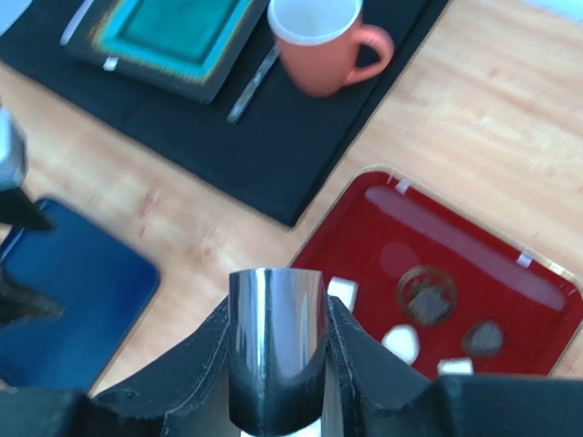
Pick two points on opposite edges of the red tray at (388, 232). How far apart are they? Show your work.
Physical span ~ 24.0 cm
Edge pixels: (321, 224), (559, 358)
Span in the image = sqrt((559 - 321)**2 + (358 - 224)**2) = 273 px
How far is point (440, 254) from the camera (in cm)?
44.7
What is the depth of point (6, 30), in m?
0.60
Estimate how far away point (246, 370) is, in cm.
11.0
